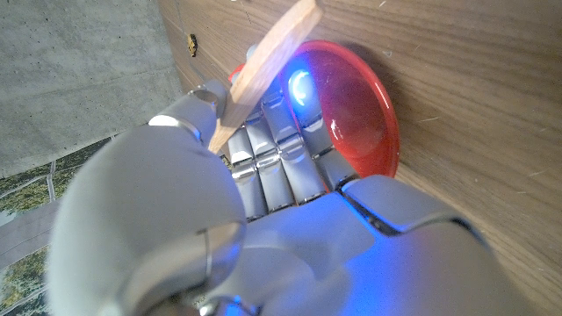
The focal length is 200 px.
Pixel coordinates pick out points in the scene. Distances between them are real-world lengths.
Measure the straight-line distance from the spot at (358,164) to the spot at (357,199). 16.3 cm
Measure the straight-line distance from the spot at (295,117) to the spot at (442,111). 12.2 cm
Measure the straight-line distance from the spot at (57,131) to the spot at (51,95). 12.6 cm
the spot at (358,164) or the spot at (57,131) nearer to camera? the spot at (358,164)
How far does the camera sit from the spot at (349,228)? 6.9 cm
